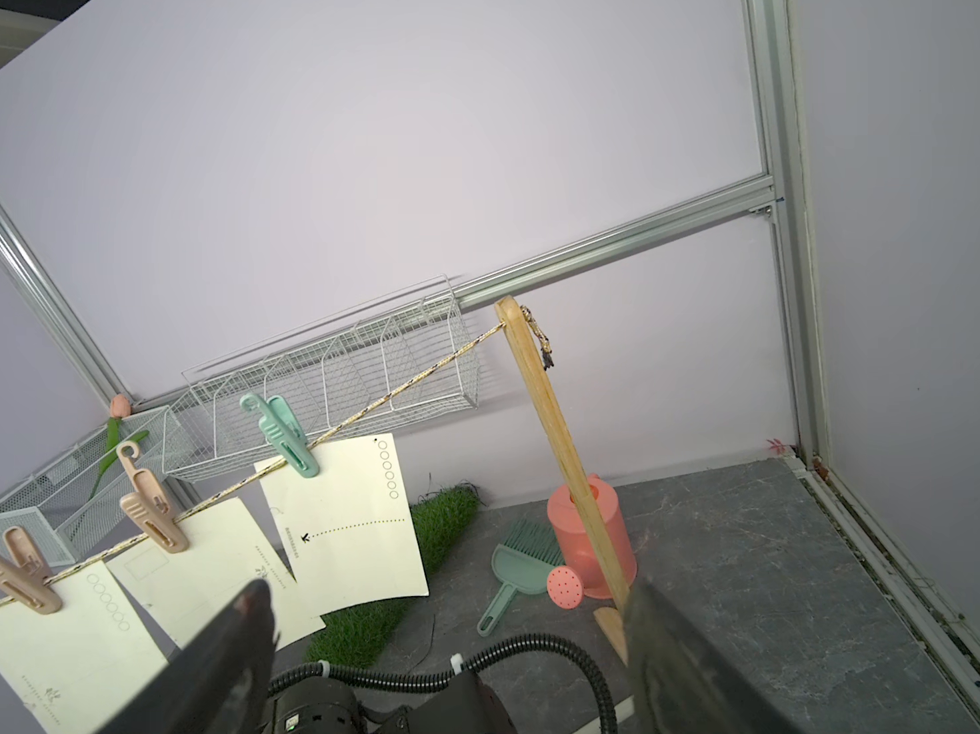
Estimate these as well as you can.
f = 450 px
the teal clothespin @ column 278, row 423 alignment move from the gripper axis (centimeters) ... 11.1 to the left; 8.1 down
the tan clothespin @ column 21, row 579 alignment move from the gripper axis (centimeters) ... 27.2 to the left; 16.0 down
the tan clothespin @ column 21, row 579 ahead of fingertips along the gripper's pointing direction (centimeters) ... 13.1
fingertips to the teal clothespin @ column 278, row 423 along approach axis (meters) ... 0.179
